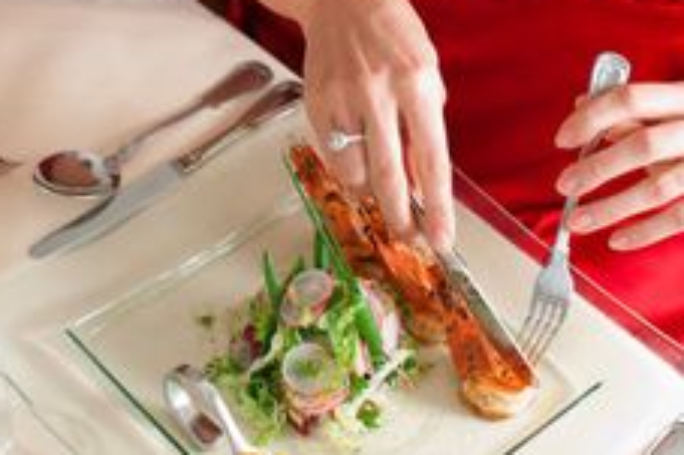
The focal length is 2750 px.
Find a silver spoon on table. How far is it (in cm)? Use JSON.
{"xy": [106, 167], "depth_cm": 153.2}
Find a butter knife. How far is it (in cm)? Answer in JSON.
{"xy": [167, 176], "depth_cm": 152.6}
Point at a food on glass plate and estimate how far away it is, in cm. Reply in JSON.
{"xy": [417, 290], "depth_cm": 146.4}
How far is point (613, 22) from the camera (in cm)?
175.8
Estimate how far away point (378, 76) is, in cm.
150.1
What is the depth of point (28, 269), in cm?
148.7
